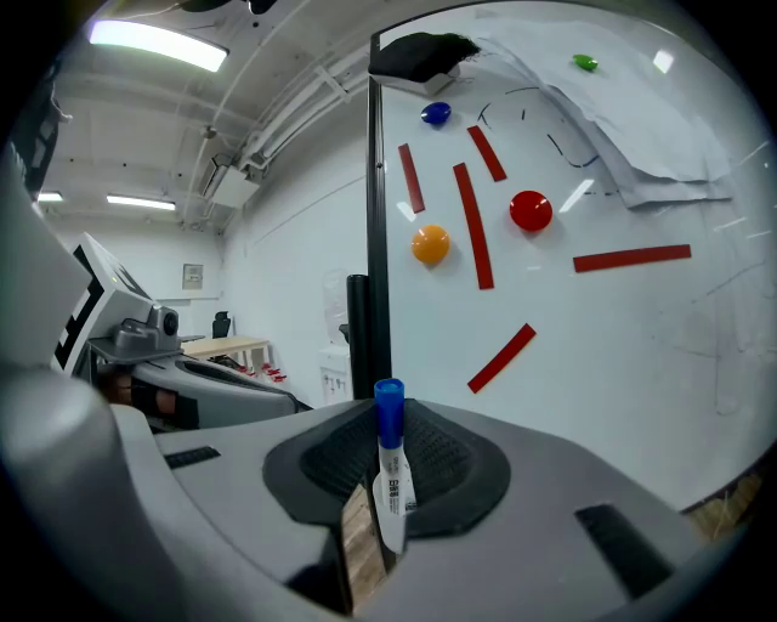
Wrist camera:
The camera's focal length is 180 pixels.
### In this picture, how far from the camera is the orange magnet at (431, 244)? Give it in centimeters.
13.0 cm.

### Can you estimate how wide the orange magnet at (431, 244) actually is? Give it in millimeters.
29 mm.

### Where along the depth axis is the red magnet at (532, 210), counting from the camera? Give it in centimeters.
9.5 cm.

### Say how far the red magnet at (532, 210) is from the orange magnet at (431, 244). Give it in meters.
0.075 m.

